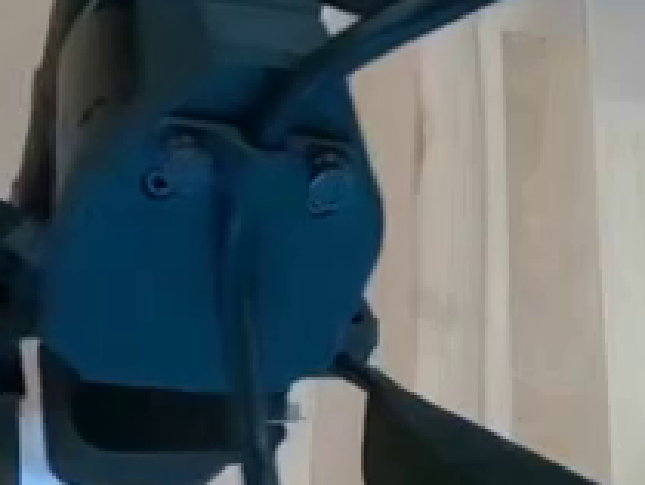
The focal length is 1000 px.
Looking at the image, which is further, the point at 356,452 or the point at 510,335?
the point at 510,335

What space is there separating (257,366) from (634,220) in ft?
1.271

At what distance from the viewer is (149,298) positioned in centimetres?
17.9

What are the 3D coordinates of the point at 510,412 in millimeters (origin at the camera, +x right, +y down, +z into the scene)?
(82, 77, 480)

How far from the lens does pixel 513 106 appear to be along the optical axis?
1.750ft

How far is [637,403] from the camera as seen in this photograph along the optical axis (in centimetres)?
50.4

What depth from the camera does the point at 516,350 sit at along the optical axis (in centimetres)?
49.1

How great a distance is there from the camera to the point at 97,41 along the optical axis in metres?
0.184

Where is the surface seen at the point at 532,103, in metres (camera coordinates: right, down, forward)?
(0.100, -0.069, 0.537)

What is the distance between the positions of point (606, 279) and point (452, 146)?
0.317 feet

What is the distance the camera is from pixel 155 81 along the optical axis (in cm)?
16.2

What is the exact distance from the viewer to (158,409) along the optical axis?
23.1 centimetres

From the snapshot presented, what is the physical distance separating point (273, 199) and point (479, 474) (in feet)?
0.292

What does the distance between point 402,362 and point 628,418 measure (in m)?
0.111

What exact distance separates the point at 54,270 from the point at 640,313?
39.9cm

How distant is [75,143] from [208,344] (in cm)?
4.6

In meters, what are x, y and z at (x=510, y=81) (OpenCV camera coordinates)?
(0.090, -0.080, 0.537)

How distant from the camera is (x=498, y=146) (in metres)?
0.523

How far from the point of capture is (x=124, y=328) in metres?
0.182
